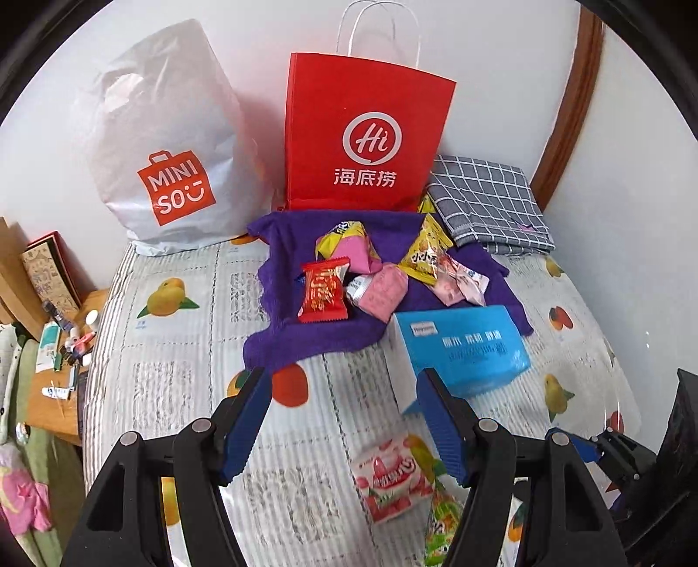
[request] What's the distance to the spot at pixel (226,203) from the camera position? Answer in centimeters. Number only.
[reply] 31.2
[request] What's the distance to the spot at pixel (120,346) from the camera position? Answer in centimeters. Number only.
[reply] 24.0
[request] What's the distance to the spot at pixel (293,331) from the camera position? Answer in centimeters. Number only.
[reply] 25.4
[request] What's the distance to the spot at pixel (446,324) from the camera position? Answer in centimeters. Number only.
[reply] 25.7
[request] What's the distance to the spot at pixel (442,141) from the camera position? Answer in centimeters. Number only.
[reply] 46.4
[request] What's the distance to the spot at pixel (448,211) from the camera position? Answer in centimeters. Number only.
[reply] 41.0
